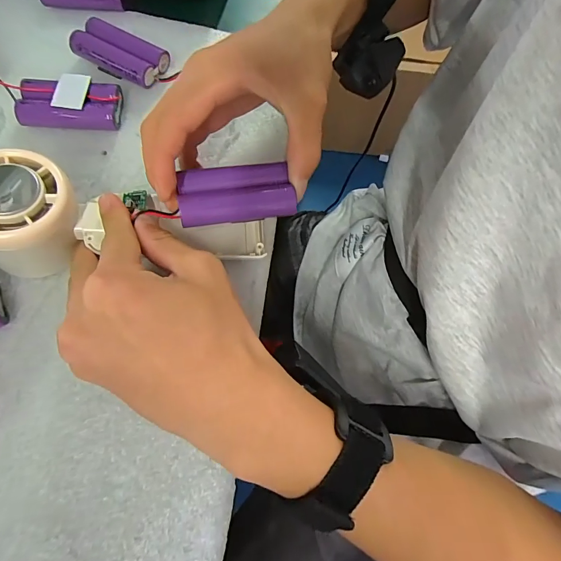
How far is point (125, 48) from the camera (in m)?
0.272
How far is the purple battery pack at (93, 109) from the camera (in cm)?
26.1
